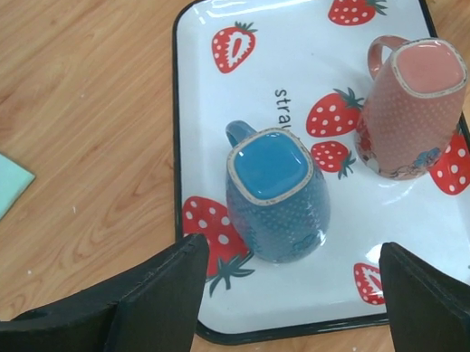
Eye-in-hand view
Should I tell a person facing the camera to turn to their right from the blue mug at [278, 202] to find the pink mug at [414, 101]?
no

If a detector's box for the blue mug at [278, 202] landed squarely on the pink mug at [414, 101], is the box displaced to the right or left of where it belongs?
right

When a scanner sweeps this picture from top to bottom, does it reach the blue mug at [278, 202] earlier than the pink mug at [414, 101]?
no

